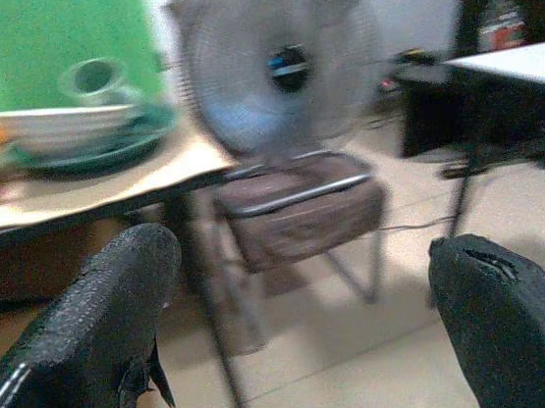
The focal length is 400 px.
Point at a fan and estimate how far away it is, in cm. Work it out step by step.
Location: (281, 52)
Endpoints: (185, 69), (376, 69)
Span in pixels = 376 − 185 = 191 px
Actual span ≈ 40.4 cm
Depth = focal length × actual span / span in pixels = 400 × 40.4 / 191 = 84.6 cm
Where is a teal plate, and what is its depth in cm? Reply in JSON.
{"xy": [141, 137], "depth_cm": 50.4}
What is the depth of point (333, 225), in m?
0.878
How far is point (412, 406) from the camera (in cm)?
82.5
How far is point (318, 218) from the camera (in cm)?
86.0
